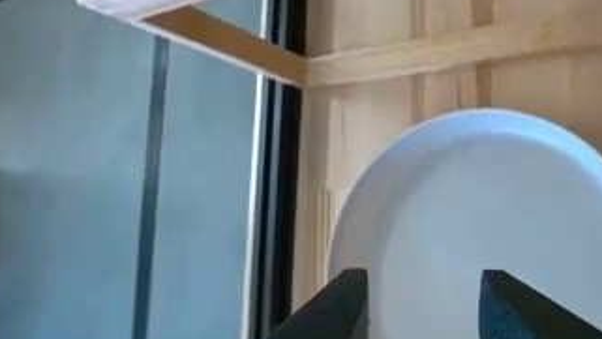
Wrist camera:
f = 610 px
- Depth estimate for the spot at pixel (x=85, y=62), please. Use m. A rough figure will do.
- 2.3 m
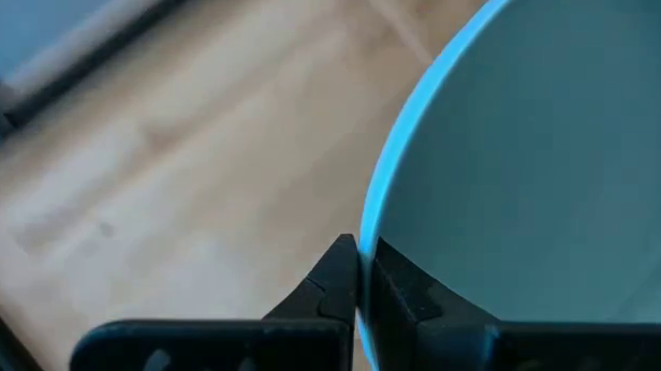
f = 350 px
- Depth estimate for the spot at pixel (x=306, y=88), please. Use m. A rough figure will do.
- 0.3 m
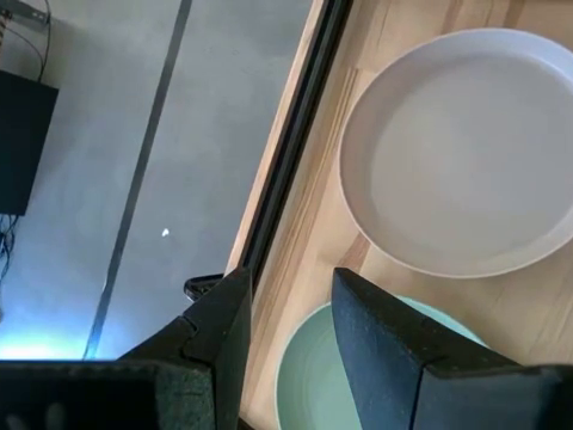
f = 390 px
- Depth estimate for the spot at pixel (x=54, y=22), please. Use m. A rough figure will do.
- 2.4 m
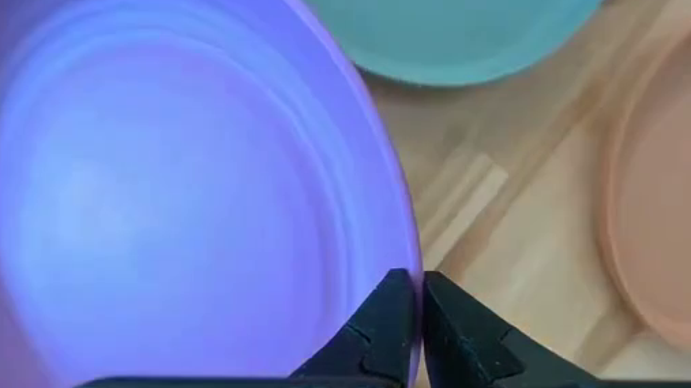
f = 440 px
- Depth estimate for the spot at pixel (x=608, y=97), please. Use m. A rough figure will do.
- 0.2 m
